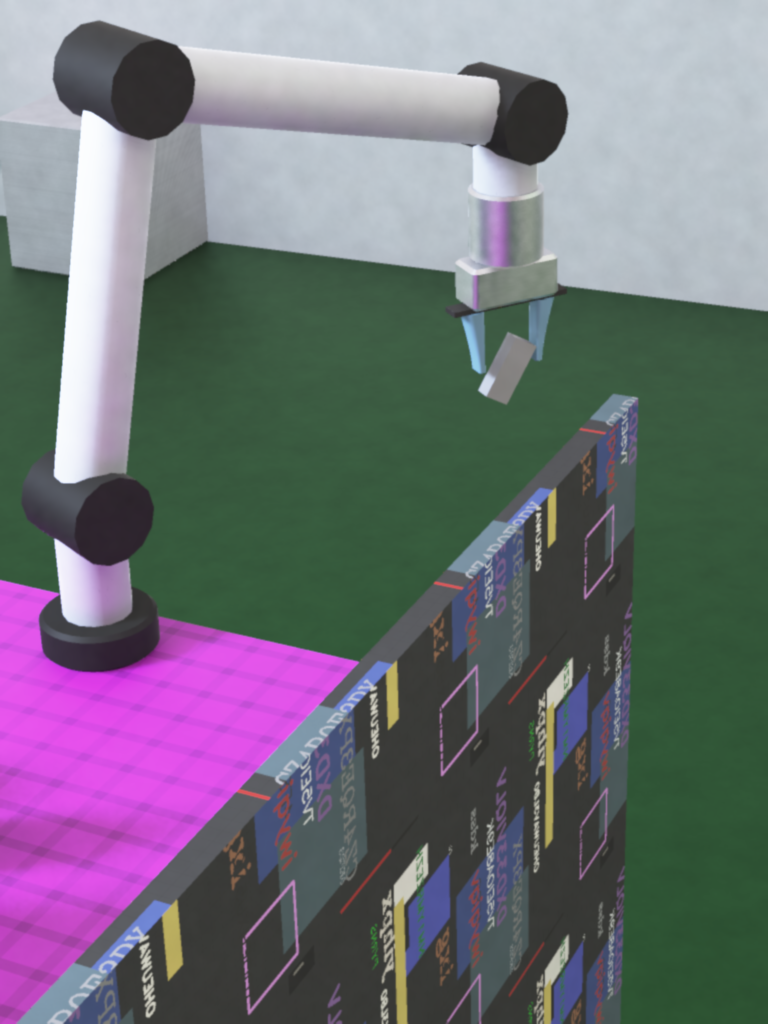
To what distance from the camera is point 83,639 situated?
71.53 inches

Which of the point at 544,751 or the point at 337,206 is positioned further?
the point at 337,206

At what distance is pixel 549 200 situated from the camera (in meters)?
4.368

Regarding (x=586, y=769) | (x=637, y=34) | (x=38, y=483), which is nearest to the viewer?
(x=586, y=769)

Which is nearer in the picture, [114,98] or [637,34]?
[114,98]

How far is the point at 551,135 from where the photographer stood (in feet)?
6.421

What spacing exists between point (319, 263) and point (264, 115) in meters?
2.843

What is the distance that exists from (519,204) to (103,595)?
533 mm

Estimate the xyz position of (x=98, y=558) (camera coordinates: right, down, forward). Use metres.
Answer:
(-0.240, 0.039, 1.786)

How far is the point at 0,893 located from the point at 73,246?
0.524 meters

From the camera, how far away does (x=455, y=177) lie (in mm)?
4432

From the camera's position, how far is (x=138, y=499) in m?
1.792

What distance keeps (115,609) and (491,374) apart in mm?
473

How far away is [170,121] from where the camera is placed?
1.684 metres

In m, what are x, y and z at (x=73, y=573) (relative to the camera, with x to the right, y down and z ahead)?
(-0.264, 0.052, 1.812)

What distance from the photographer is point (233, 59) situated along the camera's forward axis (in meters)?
1.738

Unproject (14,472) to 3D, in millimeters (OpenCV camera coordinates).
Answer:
(-642, -69, 3700)

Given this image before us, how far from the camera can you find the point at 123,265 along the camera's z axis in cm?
171.8

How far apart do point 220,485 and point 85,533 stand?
6.116 ft

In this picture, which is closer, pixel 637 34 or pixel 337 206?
pixel 637 34

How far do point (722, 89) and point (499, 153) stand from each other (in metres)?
2.291

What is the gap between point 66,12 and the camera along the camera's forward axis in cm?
464.1

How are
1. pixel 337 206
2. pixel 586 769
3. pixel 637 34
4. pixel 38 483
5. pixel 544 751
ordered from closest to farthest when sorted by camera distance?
pixel 544 751 → pixel 586 769 → pixel 38 483 → pixel 637 34 → pixel 337 206
